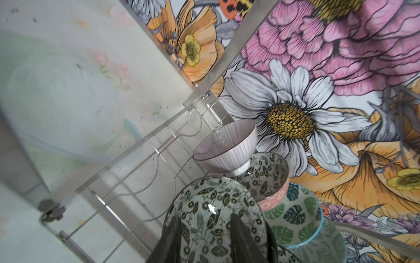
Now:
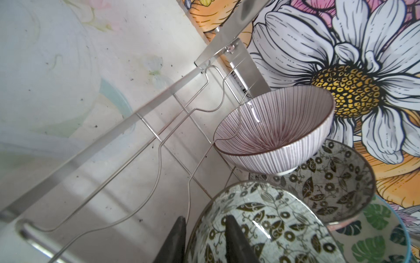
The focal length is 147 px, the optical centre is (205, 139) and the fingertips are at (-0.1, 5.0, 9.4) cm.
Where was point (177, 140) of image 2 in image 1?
[170, 155]
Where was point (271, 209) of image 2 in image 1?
[219, 188]
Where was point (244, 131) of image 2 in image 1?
[216, 148]
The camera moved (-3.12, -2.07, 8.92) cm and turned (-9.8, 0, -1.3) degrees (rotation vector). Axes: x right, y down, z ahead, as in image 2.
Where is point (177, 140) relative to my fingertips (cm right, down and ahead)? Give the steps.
Match in image 1: (170, 155)
Lens distortion: small, but non-square pixels can throw off triangulation
Estimated depth ≈ 18.0 cm
Right of the camera = (x − centre x) × depth ÷ focal length = (177 − 205) × 18.0 ÷ 147 = -3.4 cm
Down from the camera = (y − centre y) × depth ÷ focal length = (140 − 139) × 18.0 ÷ 147 = 0.1 cm
From the fingertips = (right, down, depth) − fingertips = (-3.4, 0.1, 18.0) − (-0.1, 5.0, 9.4) = (-3.3, -4.9, 8.6) cm
Between the fingers? no
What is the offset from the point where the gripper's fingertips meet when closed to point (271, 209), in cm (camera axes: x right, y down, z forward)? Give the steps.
Match in image 1: (219, 188)
Lens distortion: small
Without the rotation = (219, 188) rotated by (9.8, 0, 1.3) degrees = (218, 162)
Shift in x = 218 − 271 = -53 px
Pixels from centre = 218 − 205 = 13 px
Depth = (focal length × move right − pixels from centre × move ahead) ÷ shift = (147 × (-3.12) − 13 × 8.92) ÷ (-53) = (-458.64 − 115.96) ÷ (-53) = -574.6 ÷ (-53) = 10.8 cm
Right of the camera ≈ 4.9 cm
Down from the camera ≈ 4.8 cm
From the fingertips = (right, down, depth) − fingertips = (4.9, 4.8, 10.8) − (-0.1, 5.0, 9.4) = (5.0, -0.2, 1.4) cm
Between the fingers? maybe
